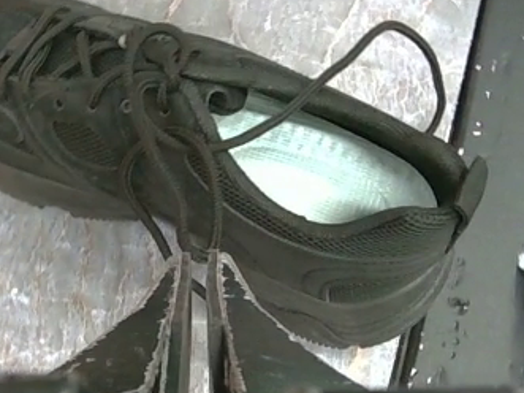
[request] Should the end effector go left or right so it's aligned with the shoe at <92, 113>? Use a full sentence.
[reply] To bring the tool in line with the shoe at <92, 113>, nudge it left.
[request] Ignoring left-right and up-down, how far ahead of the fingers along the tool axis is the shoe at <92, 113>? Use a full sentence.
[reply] Moving straight along its axis, the tool tip reaches the level of the shoe at <92, 113> after 8.7 centimetres.
